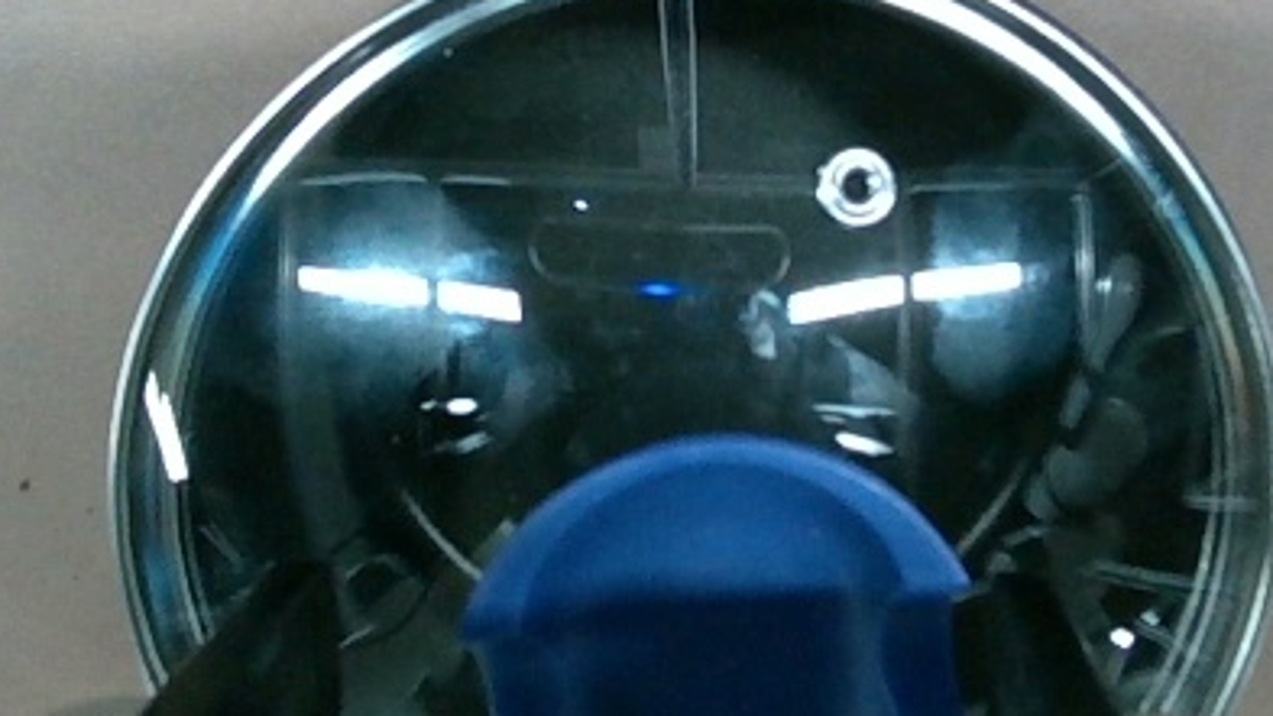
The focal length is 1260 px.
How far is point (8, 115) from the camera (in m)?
0.255
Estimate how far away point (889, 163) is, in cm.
17.6
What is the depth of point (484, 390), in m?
0.177
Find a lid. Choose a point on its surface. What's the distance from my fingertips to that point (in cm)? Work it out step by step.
Where the fingertips would meet: pixel (663, 654), depth ≈ 16.4 cm
Lid: pixel (672, 179), depth ≈ 17.7 cm
Ahead = object depth − fingertip depth = 17.7 − 16.4 = 1.3 cm
Right of the fingertips ≈ 0.0 cm
Down from the fingertips ≈ -6.2 cm
Distance = √(ahead² + right² + down²) = √(1.3² + 0.0² + (-6.2)²) = 6.3 cm
